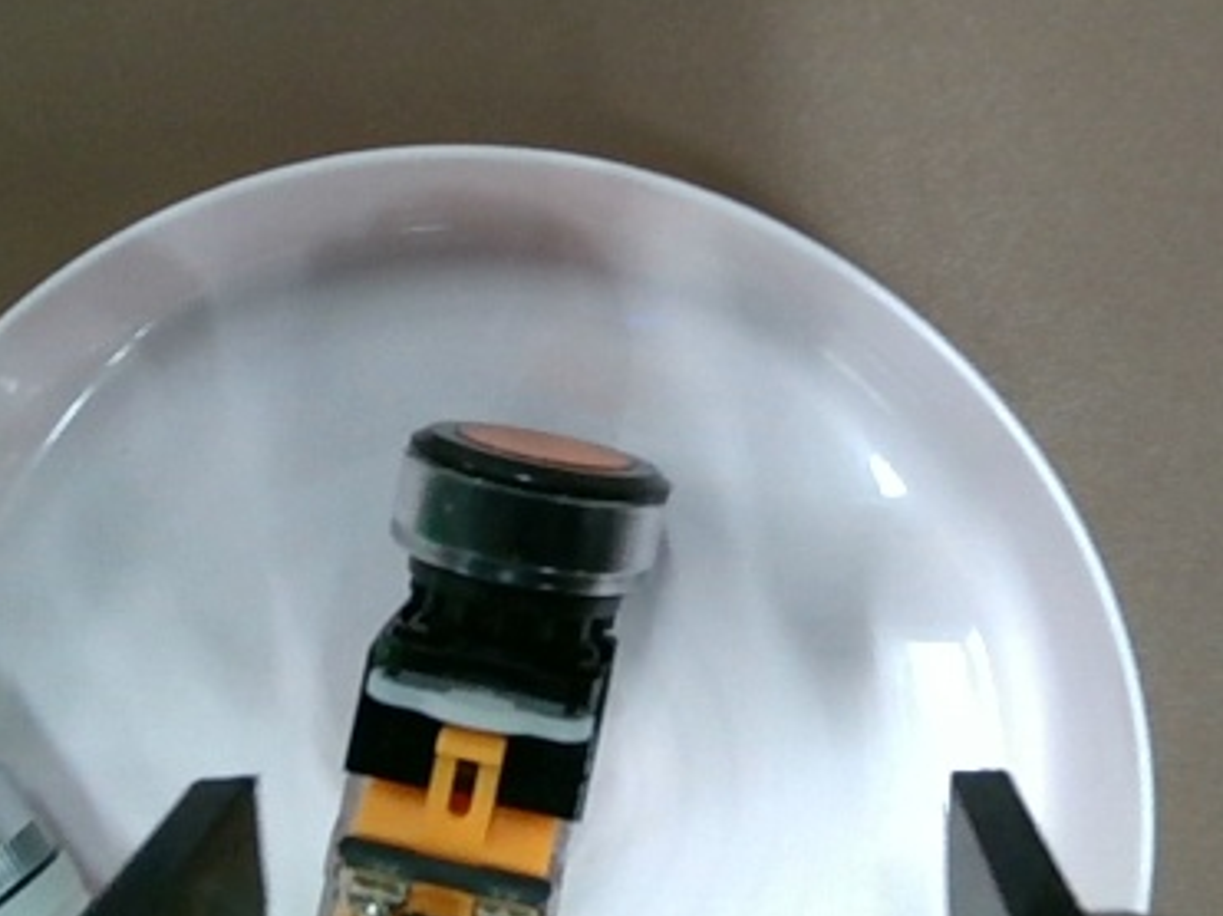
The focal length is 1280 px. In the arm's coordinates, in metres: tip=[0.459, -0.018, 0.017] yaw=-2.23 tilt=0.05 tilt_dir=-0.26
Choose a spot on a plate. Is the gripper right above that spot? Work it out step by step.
Plate: pixel (894, 604)
Where the gripper would land: (612, 748)
Gap right in the picture ≈ 0.040 m
Gap up in the picture ≈ 0.021 m
Picture right, in the arm's axes = (cos(yaw), sin(yaw)) = (cos(-2.23), sin(-2.23)) = (-0.612, -0.790)
Picture up, in the arm's axes = (-sin(yaw), cos(yaw)) = (0.790, -0.612)
Move = gap right × picture right + gap up × picture up = 0.040 × (-0.612, -0.790) + 0.021 × (0.790, -0.612) = (-0.008, -0.044) m
New position = tip + move = (0.459, -0.018) + (-0.008, -0.044) = (0.451, -0.062) m
Length of the move = √((-0.008)² + (-0.044)²) = 0.045 m
Lined up (within 0.02 m)? 0.045 ≥ 0.02, so no
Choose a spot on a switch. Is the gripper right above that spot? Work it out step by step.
Switch: pixel (492, 700)
Where the gripper would land: (612, 748)
Gap right in the picture ≈ -0.011 m
Gap up in the picture ≈ 0.018 m
Picture right, in the arm's axes = (cos(yaw), sin(yaw)) = (cos(-2.23), sin(-2.23)) = (-0.612, -0.790)
Picture up, in the arm's axes = (-sin(yaw), cos(yaw)) = (0.790, -0.612)
Move = gap right × picture right + gap up × picture up = -0.011 × (-0.612, -0.790) + 0.018 × (0.790, -0.612) = (0.021, -0.002) m
New position = tip + move = (0.459, -0.018) + (0.021, -0.002) = (0.480, -0.020) m
Length of the move = √(0.021² + (-0.002)²) = 0.021 m
Lined up (within 0.02 m)? 0.021 ≥ 0.02, so no
